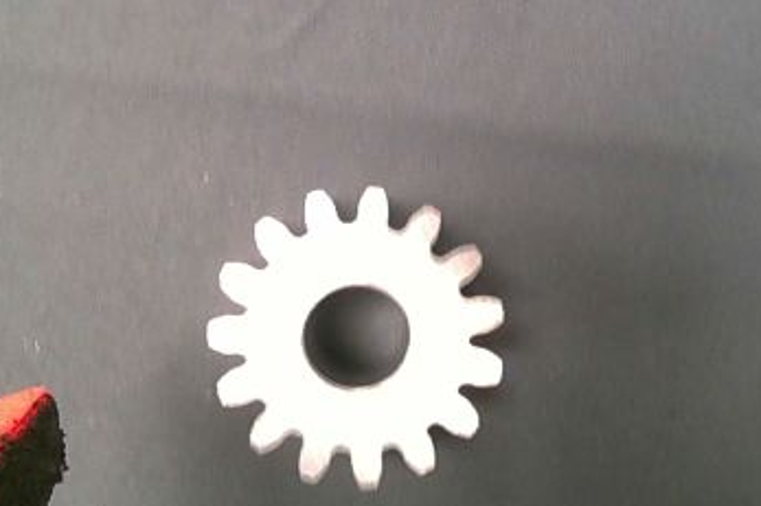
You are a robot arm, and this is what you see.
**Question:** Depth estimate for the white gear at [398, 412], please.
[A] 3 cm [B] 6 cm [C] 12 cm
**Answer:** C

